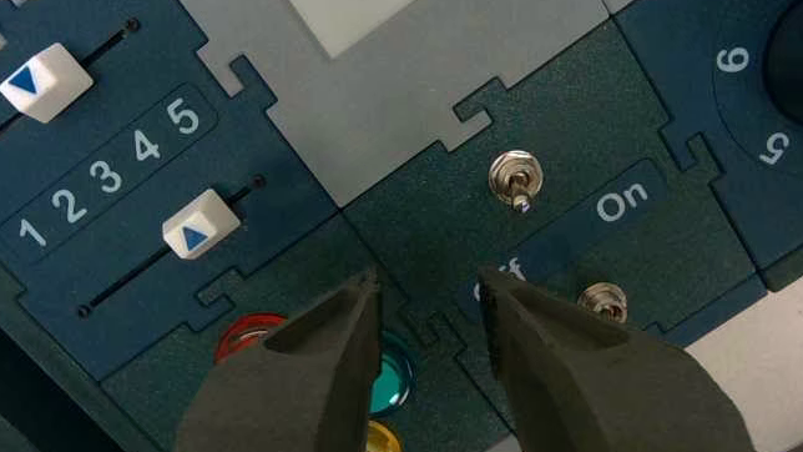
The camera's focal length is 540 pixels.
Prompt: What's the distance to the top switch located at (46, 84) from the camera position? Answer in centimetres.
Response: 13.6

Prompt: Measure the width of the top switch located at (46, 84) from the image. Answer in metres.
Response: 0.019

